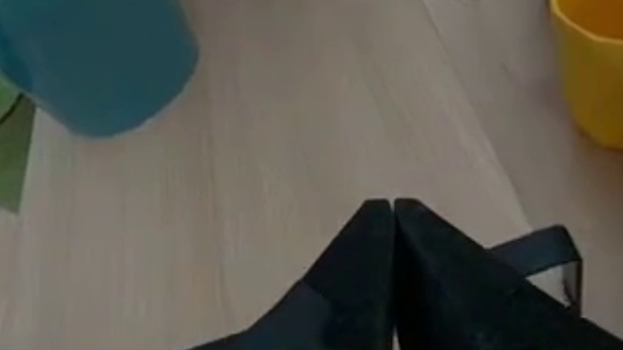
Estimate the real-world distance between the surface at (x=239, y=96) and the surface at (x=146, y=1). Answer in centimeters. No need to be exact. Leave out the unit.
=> 5
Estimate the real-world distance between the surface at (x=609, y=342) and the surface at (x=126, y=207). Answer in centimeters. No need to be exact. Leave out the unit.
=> 22
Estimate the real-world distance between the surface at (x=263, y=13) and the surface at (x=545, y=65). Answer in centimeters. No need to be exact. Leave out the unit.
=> 21
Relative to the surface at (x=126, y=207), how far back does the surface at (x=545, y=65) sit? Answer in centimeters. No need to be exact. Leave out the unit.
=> 17
